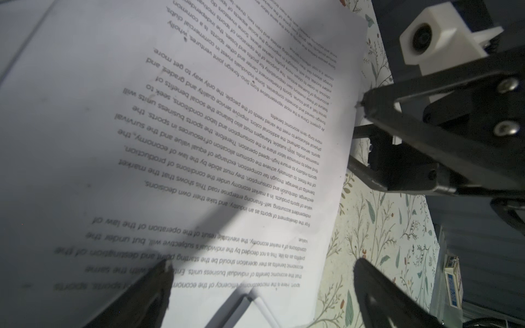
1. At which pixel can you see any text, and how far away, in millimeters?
(227, 158), 122 millimetres
